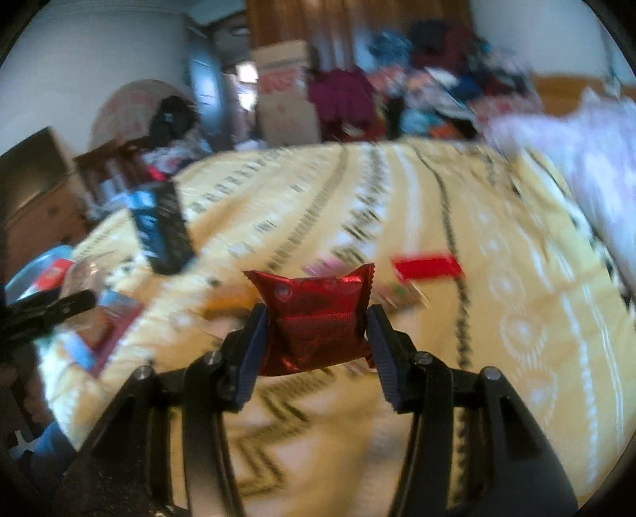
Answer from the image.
From the viewpoint of this photo, the red bar seen at (x=427, y=267) is 15.1 in away.
The red foil snack packet seen at (x=313, y=322) lies at roughly 4.5 in from the camera.
Between the point at (x=446, y=310) and the point at (x=475, y=389), the one closer to the camera is the point at (x=475, y=389).
Checking the point at (x=272, y=123) against the point at (x=459, y=345), the one with less depth is the point at (x=459, y=345).
Checking the point at (x=123, y=158) against the point at (x=301, y=150), the one with less depth is the point at (x=301, y=150).
